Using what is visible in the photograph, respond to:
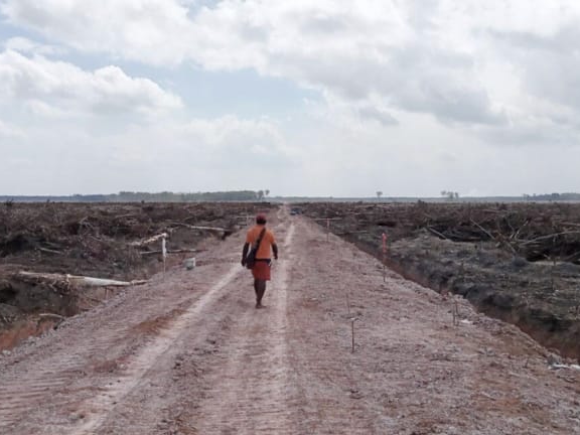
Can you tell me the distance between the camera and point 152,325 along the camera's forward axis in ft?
37.2

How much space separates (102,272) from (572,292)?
40.7 ft

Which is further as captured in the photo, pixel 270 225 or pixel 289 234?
pixel 270 225

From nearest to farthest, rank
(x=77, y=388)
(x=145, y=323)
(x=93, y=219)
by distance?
(x=77, y=388) → (x=145, y=323) → (x=93, y=219)

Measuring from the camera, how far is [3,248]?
2351 centimetres

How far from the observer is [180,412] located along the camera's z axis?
693 centimetres

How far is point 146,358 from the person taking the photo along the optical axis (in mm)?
9179

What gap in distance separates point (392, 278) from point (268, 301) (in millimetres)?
6515

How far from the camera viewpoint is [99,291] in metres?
17.2

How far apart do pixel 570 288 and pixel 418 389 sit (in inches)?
415

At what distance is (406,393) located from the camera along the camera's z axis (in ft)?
25.5

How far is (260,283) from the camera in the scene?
13433 mm

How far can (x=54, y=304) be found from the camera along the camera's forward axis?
1506 centimetres

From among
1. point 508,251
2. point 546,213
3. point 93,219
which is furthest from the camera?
point 546,213

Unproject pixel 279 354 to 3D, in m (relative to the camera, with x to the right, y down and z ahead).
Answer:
(-0.15, 1.90, 9.44)

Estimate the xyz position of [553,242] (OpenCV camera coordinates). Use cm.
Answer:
(997, 94, 2647)

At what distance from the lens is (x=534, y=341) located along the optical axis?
472 inches

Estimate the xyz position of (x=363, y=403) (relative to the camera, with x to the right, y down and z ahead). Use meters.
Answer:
(0.78, 1.99, 7.35)

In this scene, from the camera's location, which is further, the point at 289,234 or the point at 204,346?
the point at 289,234

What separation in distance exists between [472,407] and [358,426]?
4.61 feet

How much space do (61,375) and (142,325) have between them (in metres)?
3.01

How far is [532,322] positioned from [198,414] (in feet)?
31.3
